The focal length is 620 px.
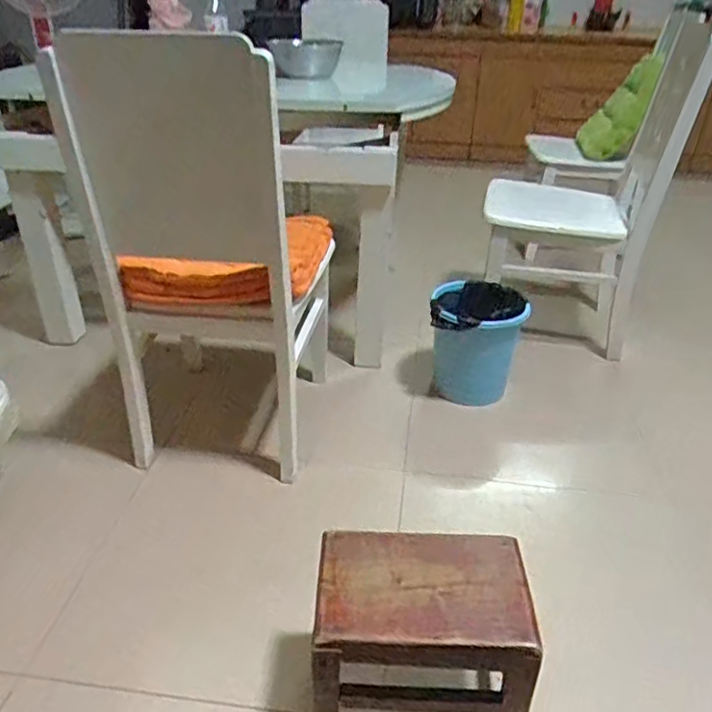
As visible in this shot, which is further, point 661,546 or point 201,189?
point 661,546

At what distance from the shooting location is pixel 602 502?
1.430m

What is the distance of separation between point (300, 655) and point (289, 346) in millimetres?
595

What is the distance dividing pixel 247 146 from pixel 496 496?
92.1 centimetres

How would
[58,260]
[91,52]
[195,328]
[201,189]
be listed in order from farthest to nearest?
[58,260] > [195,328] > [201,189] > [91,52]

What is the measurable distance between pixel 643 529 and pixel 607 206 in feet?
3.948

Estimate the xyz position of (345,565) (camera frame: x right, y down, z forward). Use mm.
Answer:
(-15, 305, 910)

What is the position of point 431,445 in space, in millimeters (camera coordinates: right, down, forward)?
(217, 256, 1794)

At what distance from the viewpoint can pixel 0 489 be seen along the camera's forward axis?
4.437 ft

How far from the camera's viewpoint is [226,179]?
1167 mm

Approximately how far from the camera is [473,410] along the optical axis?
1749 millimetres

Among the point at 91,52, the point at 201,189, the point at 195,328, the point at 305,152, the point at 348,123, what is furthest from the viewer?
the point at 348,123

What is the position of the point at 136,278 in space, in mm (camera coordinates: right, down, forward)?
(-446, -157, 1266)

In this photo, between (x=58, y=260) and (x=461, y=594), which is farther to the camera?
(x=58, y=260)

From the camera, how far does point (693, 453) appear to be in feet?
4.761

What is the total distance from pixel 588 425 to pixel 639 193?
121.9cm

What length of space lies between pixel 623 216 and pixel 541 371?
2.528 feet

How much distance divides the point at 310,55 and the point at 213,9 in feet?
1.161

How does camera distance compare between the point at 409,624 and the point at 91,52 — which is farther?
the point at 91,52

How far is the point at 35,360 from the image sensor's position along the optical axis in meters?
2.008

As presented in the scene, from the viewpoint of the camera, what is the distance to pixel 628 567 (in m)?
1.399

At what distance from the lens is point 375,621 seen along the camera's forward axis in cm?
83.2

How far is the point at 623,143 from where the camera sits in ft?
8.202
